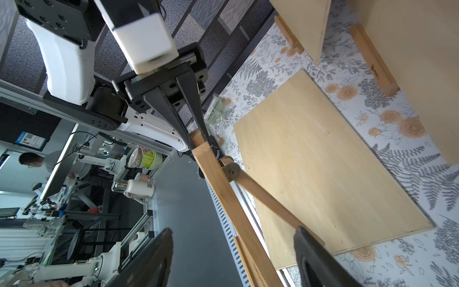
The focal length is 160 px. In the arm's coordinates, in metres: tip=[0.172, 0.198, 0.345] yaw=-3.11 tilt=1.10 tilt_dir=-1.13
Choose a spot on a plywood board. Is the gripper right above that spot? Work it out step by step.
Plywood board: at (308, 158)
Spot straight below the gripper: (334, 237)
Offset right in the image ≈ -0.016 m
Offset up in the image ≈ 0.165 m
Image right, in the arm's axes = (cos(yaw), sin(yaw)) = (cos(-3.11), sin(-3.11)) = (-1.000, -0.032)
Image up, in the arm's axes = (-sin(yaw), cos(yaw)) = (0.032, -1.000)
Move = offset right × image right + offset up × image up = -0.016 × (-1.000, -0.032) + 0.165 × (0.032, -1.000) = (0.021, -0.164) m
Goal = tip + move = (0.172, 0.198) + (0.021, -0.164) = (0.193, 0.034) m
Length of the move = √(0.021² + (-0.164)²) = 0.165 m
Lined up (within 0.02 m)? 0.165 ≥ 0.02, so no
